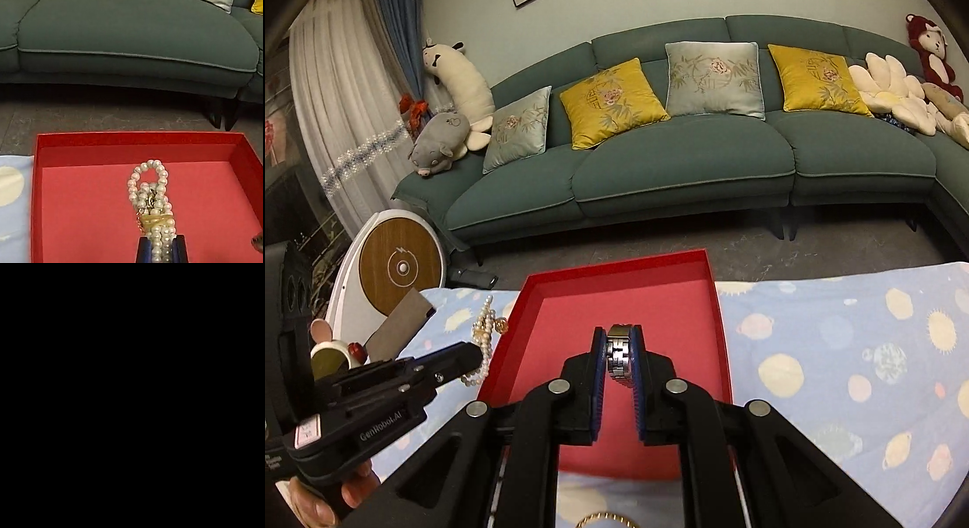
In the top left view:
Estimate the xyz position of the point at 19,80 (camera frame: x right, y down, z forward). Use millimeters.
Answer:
(-347, -164, 835)

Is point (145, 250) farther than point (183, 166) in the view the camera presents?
No

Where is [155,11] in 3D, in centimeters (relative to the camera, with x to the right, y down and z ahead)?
(6.5, -36.6, 82.4)

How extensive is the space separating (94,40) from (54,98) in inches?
15.55

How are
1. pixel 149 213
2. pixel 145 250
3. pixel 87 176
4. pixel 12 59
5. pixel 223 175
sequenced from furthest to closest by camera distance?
pixel 12 59
pixel 223 175
pixel 87 176
pixel 149 213
pixel 145 250

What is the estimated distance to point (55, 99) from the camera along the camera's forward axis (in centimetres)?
106.9

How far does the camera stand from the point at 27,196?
0.28 meters

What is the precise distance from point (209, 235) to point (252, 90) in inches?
28.88

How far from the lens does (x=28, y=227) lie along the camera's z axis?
255 mm

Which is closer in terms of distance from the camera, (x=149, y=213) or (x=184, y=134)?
(x=149, y=213)

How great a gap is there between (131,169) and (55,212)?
10.1cm

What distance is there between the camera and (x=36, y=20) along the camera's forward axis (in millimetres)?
736

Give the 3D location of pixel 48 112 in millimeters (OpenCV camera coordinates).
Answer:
(-299, -75, 1007)

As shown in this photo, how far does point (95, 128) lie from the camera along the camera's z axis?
97.6 cm

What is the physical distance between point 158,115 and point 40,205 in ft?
2.73

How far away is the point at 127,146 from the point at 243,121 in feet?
3.08

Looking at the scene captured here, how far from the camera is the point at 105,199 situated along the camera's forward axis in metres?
0.29

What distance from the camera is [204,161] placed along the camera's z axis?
0.35 meters

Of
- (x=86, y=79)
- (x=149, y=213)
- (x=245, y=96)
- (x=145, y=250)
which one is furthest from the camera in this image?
(x=245, y=96)

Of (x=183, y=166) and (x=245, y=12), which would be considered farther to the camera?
(x=245, y=12)

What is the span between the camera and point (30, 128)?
93.6 centimetres

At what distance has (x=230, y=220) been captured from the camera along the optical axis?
0.29 meters

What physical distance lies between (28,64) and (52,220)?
0.62 m
